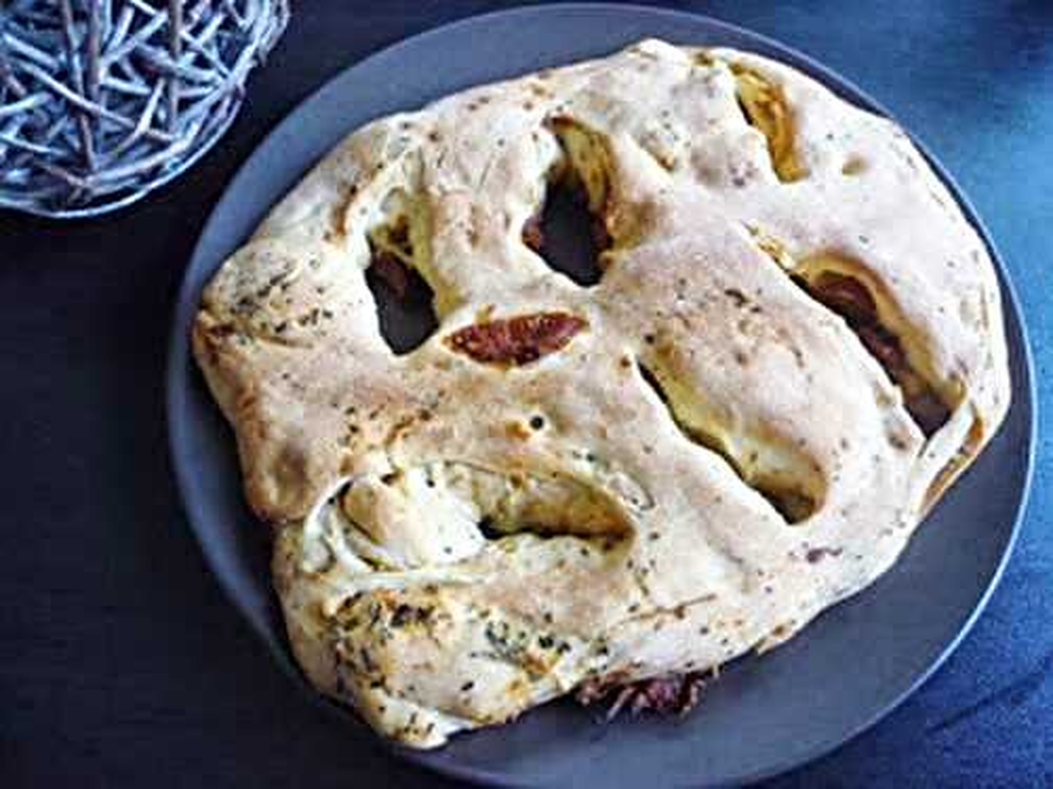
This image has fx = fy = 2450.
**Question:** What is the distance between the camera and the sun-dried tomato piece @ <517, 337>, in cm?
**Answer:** 79.4

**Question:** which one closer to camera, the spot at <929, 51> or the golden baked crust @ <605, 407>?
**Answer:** golden baked crust @ <605, 407>

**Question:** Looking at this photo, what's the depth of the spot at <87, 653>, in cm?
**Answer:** 79.7

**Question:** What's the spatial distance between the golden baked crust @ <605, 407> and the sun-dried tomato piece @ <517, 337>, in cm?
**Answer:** 3.9

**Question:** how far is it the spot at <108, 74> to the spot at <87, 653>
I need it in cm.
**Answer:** 18.7

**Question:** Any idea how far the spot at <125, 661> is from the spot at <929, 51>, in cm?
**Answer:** 39.8

